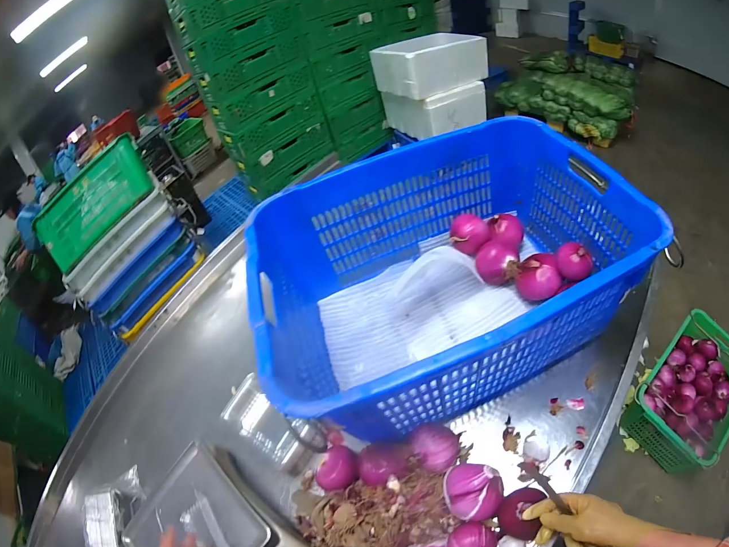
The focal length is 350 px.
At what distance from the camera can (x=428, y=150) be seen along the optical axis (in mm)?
628

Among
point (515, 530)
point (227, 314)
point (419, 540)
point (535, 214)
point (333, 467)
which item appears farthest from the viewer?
point (227, 314)

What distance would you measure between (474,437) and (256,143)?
6.411 feet

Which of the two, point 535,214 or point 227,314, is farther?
point 227,314

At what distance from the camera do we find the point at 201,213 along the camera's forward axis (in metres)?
2.400

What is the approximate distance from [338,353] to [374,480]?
0.898ft

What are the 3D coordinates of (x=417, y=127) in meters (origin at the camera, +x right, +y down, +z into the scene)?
(0.307, -0.949, 2.107)

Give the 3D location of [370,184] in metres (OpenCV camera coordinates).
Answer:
(0.007, -0.168, 0.646)

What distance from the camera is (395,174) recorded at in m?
0.646

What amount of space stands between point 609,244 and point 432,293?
1.227 ft

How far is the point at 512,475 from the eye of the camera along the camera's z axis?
1.498ft

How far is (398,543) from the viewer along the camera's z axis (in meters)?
0.397

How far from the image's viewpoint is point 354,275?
0.782 metres

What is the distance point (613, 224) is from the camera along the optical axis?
1.566 feet

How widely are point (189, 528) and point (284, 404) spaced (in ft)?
1.286

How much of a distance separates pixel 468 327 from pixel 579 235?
0.292m

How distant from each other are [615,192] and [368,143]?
2.248 m

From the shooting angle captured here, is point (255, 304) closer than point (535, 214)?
Yes

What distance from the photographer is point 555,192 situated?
618 mm

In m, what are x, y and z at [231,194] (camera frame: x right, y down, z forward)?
(-1.117, -0.658, 2.710)

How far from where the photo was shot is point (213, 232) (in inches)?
90.83

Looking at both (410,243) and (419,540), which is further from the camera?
(410,243)

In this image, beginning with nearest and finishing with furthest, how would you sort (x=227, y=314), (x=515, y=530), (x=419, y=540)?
(x=515, y=530) → (x=419, y=540) → (x=227, y=314)
